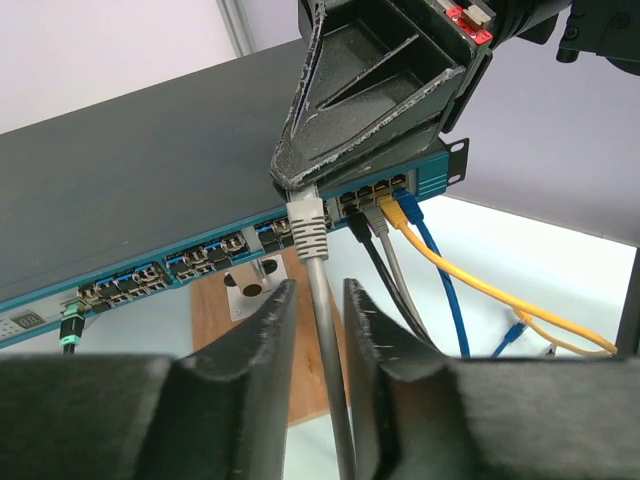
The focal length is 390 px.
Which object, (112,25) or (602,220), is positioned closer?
(112,25)

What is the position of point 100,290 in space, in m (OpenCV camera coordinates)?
(-0.161, 0.034, 0.280)

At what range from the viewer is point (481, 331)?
1.680ft

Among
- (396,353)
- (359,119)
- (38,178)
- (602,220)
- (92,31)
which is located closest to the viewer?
(396,353)

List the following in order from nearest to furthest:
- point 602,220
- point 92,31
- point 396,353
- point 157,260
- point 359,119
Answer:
1. point 396,353
2. point 359,119
3. point 157,260
4. point 92,31
5. point 602,220

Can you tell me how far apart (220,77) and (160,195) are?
0.656 ft

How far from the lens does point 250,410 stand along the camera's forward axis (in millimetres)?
63

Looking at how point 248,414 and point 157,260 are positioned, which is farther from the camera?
point 157,260

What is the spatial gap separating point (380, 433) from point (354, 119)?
0.403 feet

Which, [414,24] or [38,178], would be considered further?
[38,178]

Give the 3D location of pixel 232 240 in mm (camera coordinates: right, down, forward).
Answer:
(-67, -2, 287)

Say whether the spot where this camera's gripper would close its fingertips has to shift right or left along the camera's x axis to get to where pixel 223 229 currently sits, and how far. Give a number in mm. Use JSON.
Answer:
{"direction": "left", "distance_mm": 70}

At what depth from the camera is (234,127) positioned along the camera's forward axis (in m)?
0.371

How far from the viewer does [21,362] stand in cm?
3.5

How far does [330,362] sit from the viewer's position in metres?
0.133

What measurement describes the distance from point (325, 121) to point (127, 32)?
0.575m

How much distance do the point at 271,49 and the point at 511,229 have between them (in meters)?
0.440

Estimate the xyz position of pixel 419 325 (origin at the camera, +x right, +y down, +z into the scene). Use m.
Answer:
(0.065, 0.056, 0.264)

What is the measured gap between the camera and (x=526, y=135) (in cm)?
57.3

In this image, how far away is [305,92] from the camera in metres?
0.160

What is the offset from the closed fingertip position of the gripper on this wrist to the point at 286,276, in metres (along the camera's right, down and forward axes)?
(-0.057, 0.035, 0.471)

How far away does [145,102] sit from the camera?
0.442 m

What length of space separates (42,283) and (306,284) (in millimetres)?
377

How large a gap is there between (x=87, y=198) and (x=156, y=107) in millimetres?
145

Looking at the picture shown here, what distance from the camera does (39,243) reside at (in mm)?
309

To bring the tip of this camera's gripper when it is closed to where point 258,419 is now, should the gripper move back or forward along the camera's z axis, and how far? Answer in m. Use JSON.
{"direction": "back", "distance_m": 0.079}

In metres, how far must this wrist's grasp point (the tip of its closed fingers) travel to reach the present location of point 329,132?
0.061
